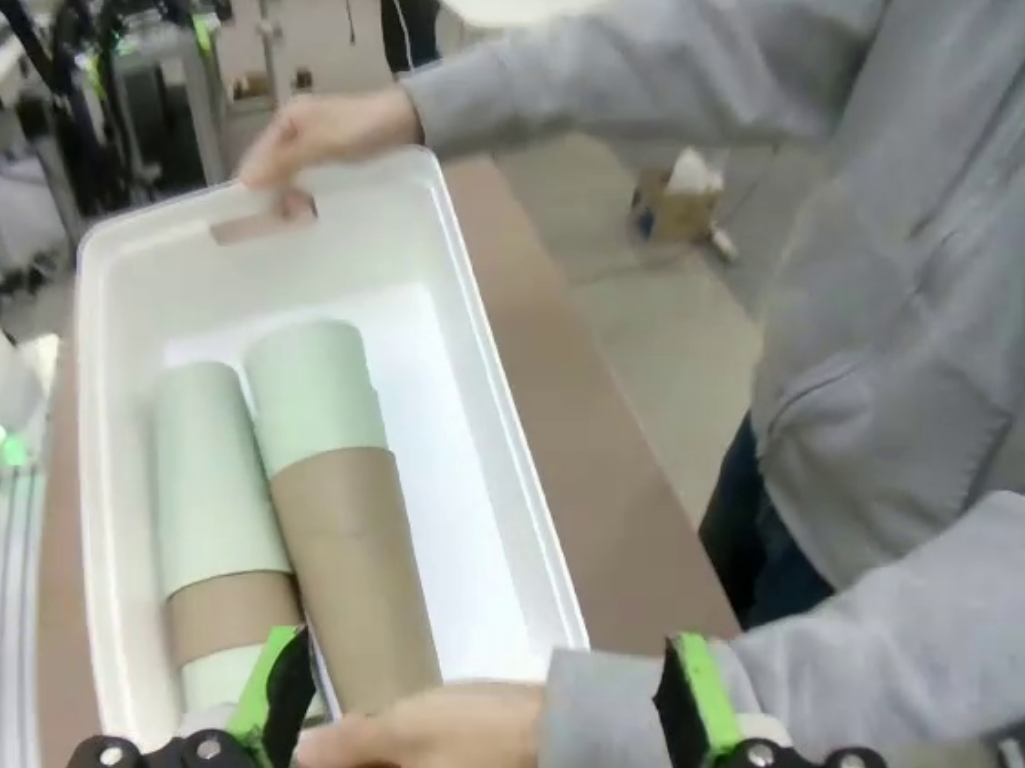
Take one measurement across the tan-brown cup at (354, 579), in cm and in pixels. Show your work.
Actual size: about 7.0 cm
Edges: (301, 593), (414, 565)
Size in pixels = sqrt((414 - 301)^2 + (593 - 565)^2) = 116 px
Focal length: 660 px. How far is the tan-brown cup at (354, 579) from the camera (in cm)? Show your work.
Depth = focal length * actual size / size in pixels = 660 * 7.0 / 116 = 39.8 cm
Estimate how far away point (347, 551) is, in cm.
37.7
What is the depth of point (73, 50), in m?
0.43
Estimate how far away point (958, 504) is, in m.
0.37
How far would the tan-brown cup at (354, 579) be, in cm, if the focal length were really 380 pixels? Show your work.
Depth = focal length * actual size / size in pixels = 380 * 7.0 / 116 = 22.9 cm
